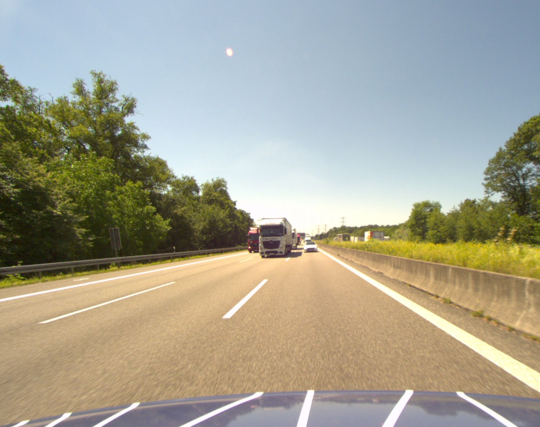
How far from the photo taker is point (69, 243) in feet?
77.2

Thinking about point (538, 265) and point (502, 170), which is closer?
point (538, 265)

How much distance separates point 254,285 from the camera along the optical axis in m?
11.2

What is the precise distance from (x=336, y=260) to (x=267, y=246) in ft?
27.7

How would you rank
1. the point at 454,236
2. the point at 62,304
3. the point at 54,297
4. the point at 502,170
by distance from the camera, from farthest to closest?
the point at 502,170
the point at 454,236
the point at 54,297
the point at 62,304

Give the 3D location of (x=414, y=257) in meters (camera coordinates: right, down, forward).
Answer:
(4.97, 1.49, 9.25)

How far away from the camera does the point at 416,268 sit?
832cm

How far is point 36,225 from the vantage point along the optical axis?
21.5 m

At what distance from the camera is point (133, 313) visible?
7549 millimetres

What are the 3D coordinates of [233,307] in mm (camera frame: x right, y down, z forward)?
(-885, 2428, 7448)

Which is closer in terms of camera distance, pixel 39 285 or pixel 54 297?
pixel 54 297

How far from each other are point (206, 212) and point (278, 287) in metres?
52.0

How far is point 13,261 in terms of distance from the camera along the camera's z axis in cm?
2107

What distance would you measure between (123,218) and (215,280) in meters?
24.6

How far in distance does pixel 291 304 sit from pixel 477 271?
4.43 m

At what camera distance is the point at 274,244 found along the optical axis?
93.9ft

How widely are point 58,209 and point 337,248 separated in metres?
24.3

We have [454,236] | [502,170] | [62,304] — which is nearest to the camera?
[62,304]

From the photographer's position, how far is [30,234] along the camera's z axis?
72.2 feet

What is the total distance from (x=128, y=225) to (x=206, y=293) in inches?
1070

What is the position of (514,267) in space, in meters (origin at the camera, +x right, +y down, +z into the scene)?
(4.85, 1.04, 5.06)

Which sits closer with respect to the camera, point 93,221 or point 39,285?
point 39,285

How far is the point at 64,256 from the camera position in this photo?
24.1 metres
